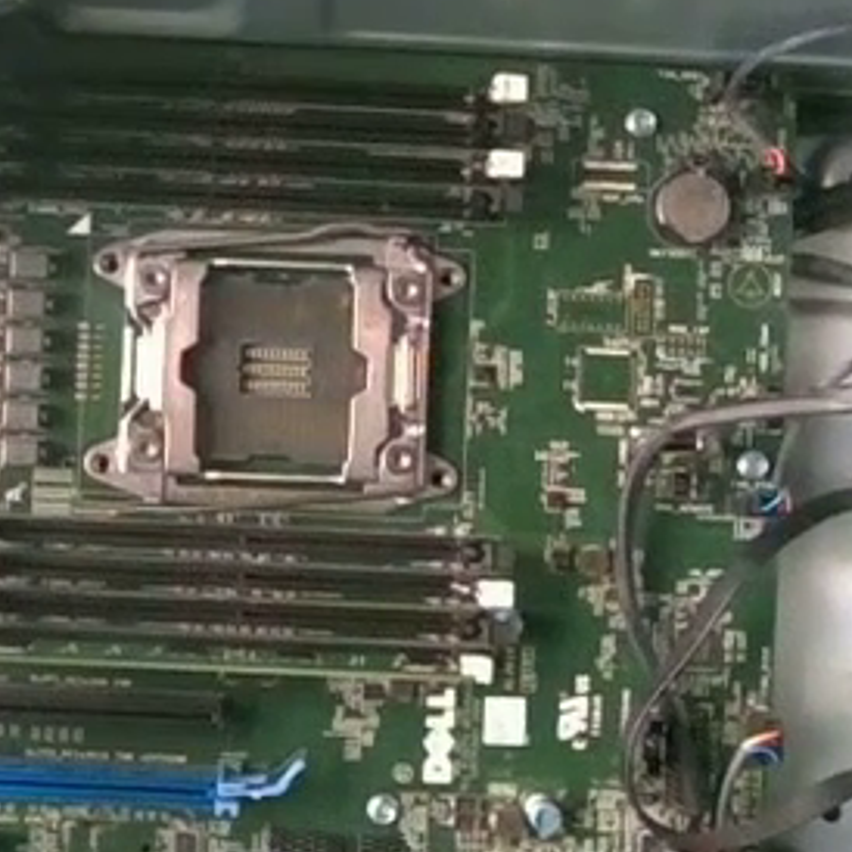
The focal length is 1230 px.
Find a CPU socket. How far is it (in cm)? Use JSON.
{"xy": [275, 343], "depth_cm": 34.3}
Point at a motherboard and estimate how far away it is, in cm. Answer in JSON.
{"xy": [200, 380], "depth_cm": 34.2}
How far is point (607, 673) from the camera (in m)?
0.34
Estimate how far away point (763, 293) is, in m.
0.35
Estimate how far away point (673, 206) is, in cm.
34.1
